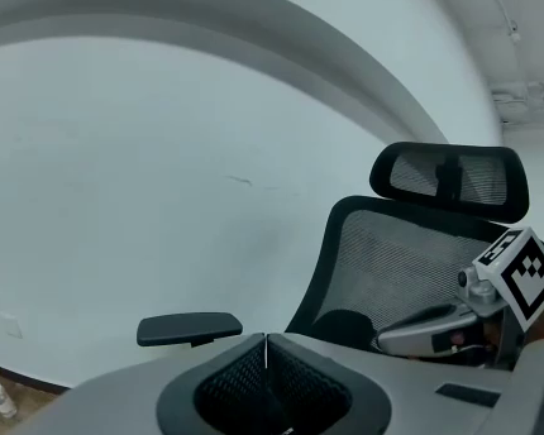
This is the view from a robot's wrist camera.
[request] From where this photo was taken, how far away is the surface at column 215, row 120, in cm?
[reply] 48.4 cm or so.
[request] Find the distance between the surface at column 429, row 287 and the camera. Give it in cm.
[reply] The surface at column 429, row 287 sits about 30.2 cm away.
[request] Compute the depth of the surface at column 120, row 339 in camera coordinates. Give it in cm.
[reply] Maybe 43.4 cm.
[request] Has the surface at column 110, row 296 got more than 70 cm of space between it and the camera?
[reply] No
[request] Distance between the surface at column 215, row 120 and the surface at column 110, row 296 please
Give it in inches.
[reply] About 22.9 in apart.
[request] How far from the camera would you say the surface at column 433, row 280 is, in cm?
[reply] Close to 30.3 cm.
